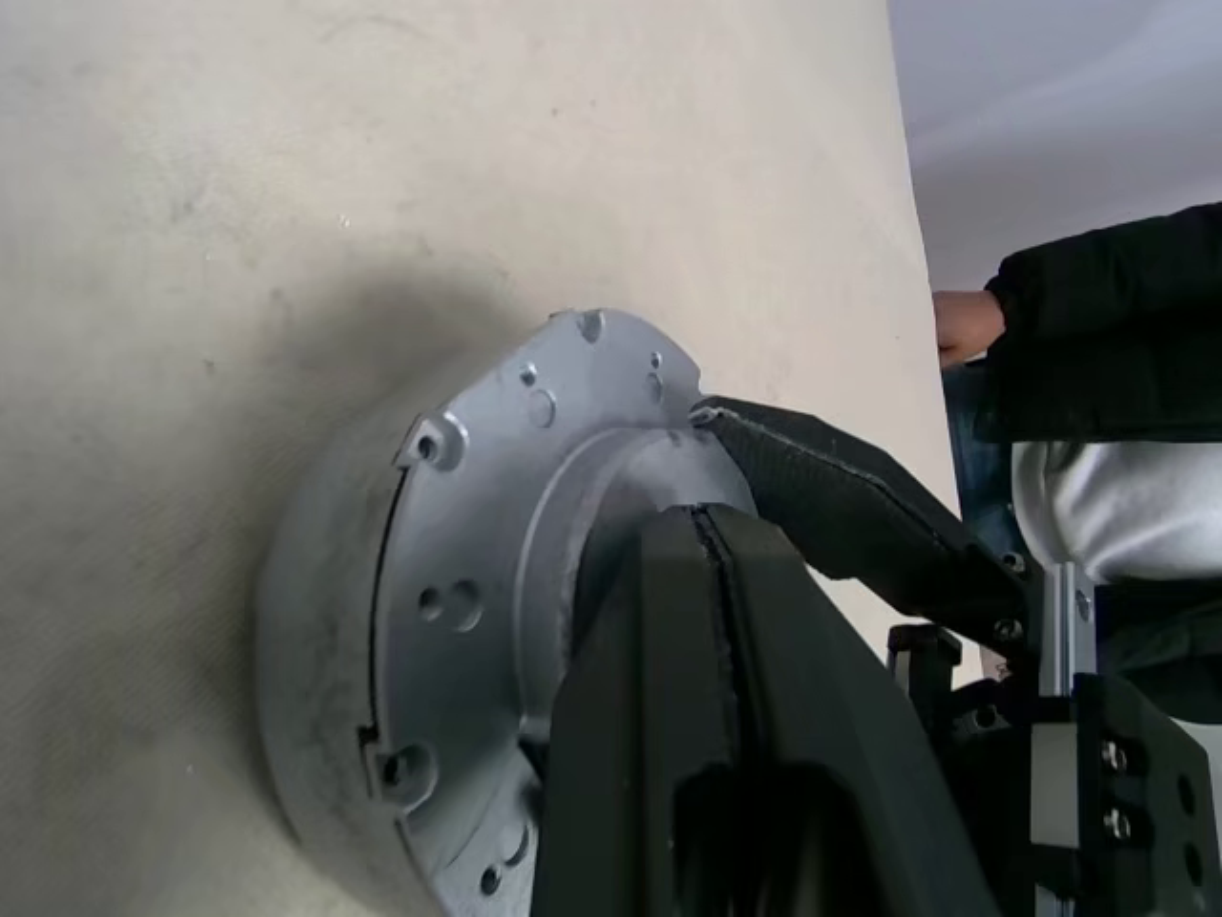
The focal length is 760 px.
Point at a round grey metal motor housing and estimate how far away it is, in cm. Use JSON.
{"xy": [447, 535], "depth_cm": 8.7}
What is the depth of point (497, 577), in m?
0.092
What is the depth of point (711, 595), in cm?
7.3
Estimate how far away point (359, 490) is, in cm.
9.2
